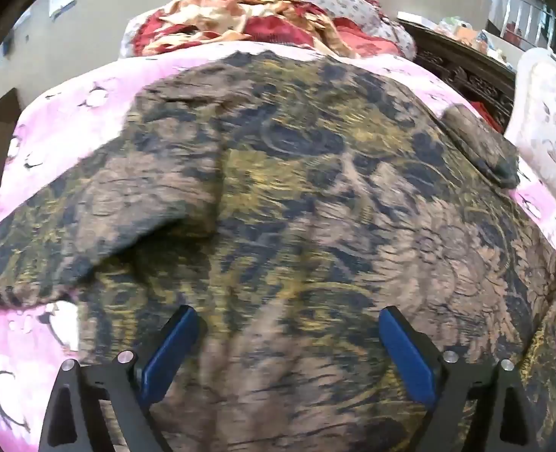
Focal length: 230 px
Q: Work out how far point 448,329 is from point 111,167. Report lengths in inches.
A: 10.0 in
Q: What's the camera depth reading for point 166,175? Report lengths in inches.
A: 5.1 in
Q: Point 280,266 — depth? Report lengths in inches.
A: 4.6 in
Q: What is the depth value of point 176,282? Report lengths in inches.
A: 4.3 in
Q: Of point 111,167 and point 206,369, is the latter farther from the camera?
A: no
Q: i need the depth for point 448,329
Report lengths in inches.
A: 3.9 in
Q: What's the depth to point 303,346? Report lengths in inches.
A: 3.7 in
Q: What is the Euclidean distance between point 206,369 and point 166,175? Report lengths in inches.
A: 4.3 in
